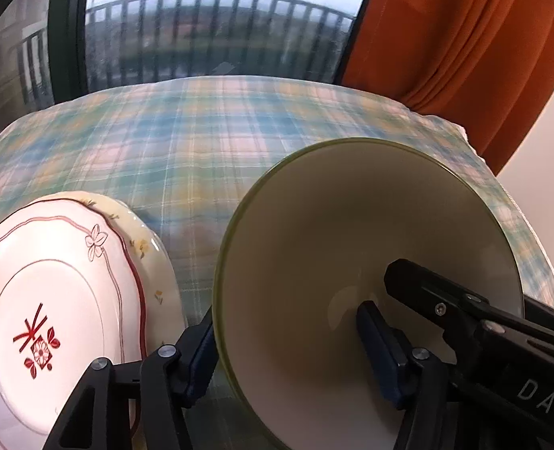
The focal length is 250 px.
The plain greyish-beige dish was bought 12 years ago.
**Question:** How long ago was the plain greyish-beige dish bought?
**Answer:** 12 years ago

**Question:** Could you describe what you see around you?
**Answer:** I see a table covered with a pastel plaid cloth, with a plain greyish-beige dish on the right and floral dishes on the left. Black gripper parts are in the foreground. Behind the table are a window with a railing outside and a rust-orange curtain.

**Question:** Which one is more in the foreground, the point at (150, 261) or the balcony railing at (218, 39)?
**Answer:** point at (150, 261)

**Question:** Estimate the depth separation of the tablecloth at (194, 132) relative to the cream flowered plate at (158, 264). In cm, please.
**Answer:** 15.3

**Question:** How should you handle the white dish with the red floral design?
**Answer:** Grip it gently by the rim and keep it from knocking against other dishes, as it looks breakable.

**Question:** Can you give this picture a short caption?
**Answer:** Dishes on a pastel plaid tablecloth beside a window with a railing outside.

**Question:** What is the distance between the camera and the point at (330, 240)? In cm, please.
**Answer:** 11.5

